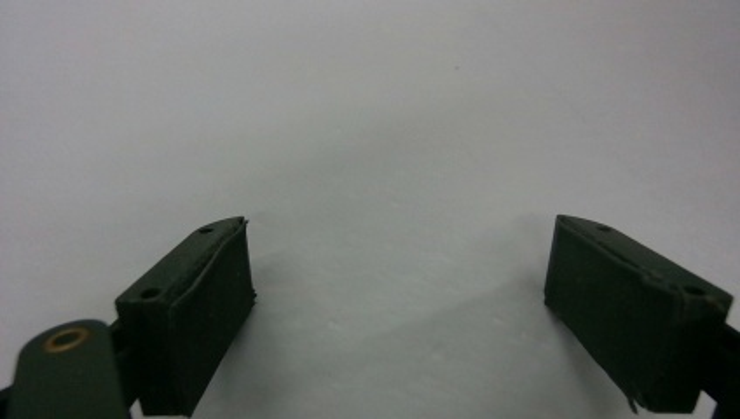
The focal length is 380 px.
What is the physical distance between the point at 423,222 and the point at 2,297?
0.384 feet

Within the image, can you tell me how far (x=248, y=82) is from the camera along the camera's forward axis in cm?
14.1

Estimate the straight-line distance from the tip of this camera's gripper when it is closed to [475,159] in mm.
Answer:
36

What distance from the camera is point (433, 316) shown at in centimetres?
9.9

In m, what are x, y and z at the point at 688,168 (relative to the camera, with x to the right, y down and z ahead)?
(0.105, -0.014, 0.124)

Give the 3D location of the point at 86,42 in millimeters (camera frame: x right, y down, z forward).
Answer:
(-115, -68, 153)

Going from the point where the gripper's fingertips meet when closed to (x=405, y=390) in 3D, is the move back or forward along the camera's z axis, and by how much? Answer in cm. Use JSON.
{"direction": "back", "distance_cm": 2.3}

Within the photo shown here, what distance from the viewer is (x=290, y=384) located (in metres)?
0.091

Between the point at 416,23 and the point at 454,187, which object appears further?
the point at 416,23

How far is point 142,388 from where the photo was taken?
0.197 feet

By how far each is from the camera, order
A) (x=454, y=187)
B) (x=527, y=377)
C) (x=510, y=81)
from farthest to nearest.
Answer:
(x=510, y=81), (x=454, y=187), (x=527, y=377)

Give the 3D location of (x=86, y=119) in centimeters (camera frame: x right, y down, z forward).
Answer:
(-10.0, -3.2, 13.2)

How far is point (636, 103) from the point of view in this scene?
13.8cm

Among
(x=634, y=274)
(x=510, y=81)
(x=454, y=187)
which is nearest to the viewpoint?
(x=634, y=274)

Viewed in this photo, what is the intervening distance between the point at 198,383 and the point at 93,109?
0.388ft

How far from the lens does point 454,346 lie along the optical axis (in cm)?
9.5

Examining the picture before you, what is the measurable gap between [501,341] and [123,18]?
0.191m

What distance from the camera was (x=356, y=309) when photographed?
0.327 feet

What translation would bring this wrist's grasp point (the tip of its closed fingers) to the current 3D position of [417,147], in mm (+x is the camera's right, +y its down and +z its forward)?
(6, -28, 13)

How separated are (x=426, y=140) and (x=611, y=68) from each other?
3.33 inches

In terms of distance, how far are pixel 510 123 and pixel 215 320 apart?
0.112 meters

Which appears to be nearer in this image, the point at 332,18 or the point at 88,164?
the point at 88,164

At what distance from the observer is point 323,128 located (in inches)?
5.13

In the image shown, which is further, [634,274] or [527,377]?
[527,377]

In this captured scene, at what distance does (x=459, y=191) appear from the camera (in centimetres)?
11.8

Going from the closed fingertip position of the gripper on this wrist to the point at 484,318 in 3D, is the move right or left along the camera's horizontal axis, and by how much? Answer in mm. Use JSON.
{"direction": "right", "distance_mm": 20}

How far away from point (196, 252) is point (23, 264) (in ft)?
0.244
